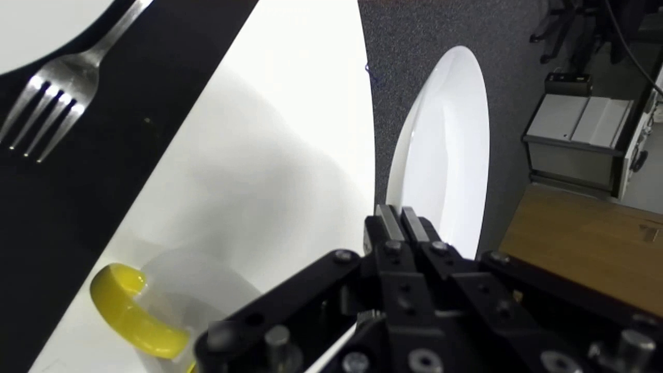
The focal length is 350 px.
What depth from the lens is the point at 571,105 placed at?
2.873 meters

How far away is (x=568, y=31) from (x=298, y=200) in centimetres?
352.6

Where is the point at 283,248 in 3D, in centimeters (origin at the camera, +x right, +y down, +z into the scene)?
(-4.2, 6.1, 34.3)

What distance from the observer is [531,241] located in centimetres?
321.1

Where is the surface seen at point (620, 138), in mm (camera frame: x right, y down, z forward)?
(2134, -348, 2576)

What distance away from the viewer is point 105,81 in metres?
0.202

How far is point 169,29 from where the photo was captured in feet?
0.717

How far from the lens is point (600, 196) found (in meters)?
3.043

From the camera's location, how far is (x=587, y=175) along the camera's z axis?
2.949 meters

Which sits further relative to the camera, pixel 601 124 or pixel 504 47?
pixel 601 124

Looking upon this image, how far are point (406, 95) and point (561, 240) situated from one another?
235.5 centimetres

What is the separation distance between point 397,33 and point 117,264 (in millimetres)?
1541

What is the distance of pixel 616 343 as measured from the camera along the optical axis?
0.293 feet

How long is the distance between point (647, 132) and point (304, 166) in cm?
349.0

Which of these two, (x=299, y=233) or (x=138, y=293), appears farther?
(x=299, y=233)

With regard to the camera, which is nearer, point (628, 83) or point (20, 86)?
point (20, 86)

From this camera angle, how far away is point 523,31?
241.5 centimetres

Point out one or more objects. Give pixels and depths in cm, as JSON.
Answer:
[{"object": "silver four-tined fork", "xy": [73, 78], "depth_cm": 19.0}]
